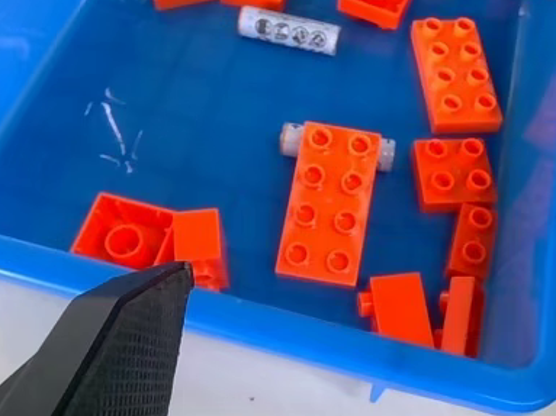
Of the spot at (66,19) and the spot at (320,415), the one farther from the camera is the spot at (66,19).
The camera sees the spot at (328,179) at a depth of 21.3 centimeters.
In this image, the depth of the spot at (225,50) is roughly 26.4 centimeters.
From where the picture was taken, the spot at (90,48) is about 26.2 centimeters away.
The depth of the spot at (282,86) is 25.5 centimeters.
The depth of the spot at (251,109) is 24.9 centimeters.
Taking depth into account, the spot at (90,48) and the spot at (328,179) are 12.6 centimeters apart.
